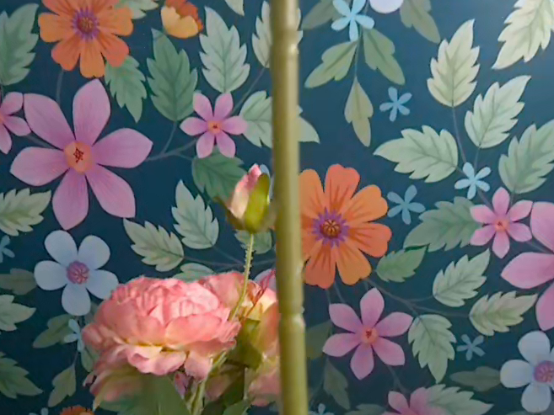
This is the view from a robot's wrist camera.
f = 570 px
distance camera the point at (540, 132)
(1) 21.8 centimetres
(2) 14.0 centimetres
(3) 33.8 centimetres
(4) 52.4 centimetres
(4)

How much distance separates the camera from the point at (120, 125)?
(1) 27.4 centimetres
(2) 115.3 centimetres
(3) 13.4 centimetres
(4) 56.2 centimetres
(4)

Q: distance between the point at (486, 209) and the point at (540, 132)?
(1) 8.4 centimetres
(2) 15.2 centimetres
(1)

Tell me how far into the scene the point at (266, 364) sits, measured from the camera.
(1) 28.9 centimetres
(2) 101.0 centimetres
(3) 54.0 centimetres
(1)

At what distance from the camera does the point at (32, 398) appear?
(1) 30.0 centimetres
(2) 13.9 centimetres
(3) 139.0 centimetres
(4) 64.6 centimetres
(4)

Calculate the distance from the point at (120, 125) to the point at (224, 95).
(1) 5.6 centimetres
(2) 10.7 centimetres
(2)

Can you measure the point at (32, 398) to the point at (266, 364)?
(1) 31.0 centimetres
(2) 46.5 centimetres
(3) 20.7 centimetres
(4) 69.6 centimetres
(2)

